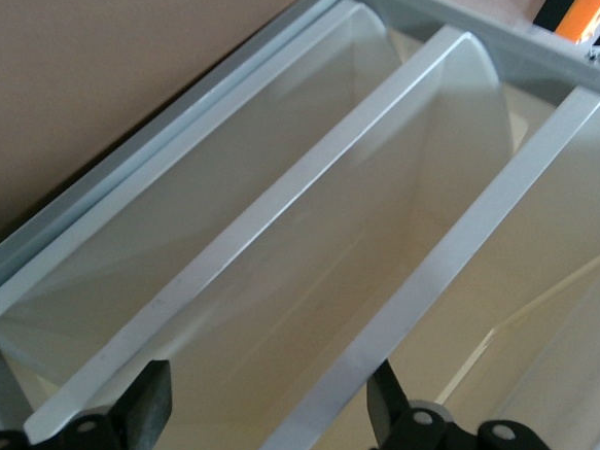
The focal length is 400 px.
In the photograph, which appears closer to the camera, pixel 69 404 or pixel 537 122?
pixel 69 404

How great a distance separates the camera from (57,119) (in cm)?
17.0

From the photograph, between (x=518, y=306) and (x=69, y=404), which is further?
(x=518, y=306)

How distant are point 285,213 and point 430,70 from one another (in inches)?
4.14

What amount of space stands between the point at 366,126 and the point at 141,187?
0.114 meters

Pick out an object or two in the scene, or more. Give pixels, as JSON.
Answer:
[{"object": "drawer", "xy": [313, 269]}]

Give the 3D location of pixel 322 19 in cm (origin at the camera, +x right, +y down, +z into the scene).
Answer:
(1.3, -11.6, 22.3)

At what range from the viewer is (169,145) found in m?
0.202

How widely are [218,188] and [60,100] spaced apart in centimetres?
8.8

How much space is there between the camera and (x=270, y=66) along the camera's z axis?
0.215 m

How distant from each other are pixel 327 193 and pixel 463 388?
262mm

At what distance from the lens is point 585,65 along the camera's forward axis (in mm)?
185

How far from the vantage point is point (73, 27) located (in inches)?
5.94

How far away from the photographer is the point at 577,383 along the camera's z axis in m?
0.167

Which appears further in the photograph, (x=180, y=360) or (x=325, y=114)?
(x=325, y=114)

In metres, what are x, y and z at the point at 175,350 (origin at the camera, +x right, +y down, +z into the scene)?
(-0.057, 0.057, 0.181)

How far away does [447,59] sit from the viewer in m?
0.211

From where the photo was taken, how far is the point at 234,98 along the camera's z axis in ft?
0.686
